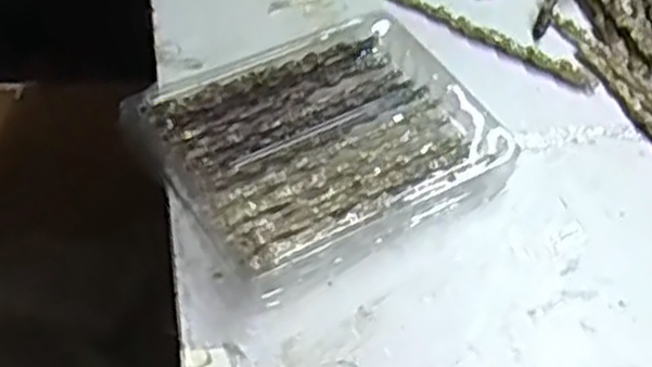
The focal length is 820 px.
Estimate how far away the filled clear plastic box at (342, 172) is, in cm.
46.4
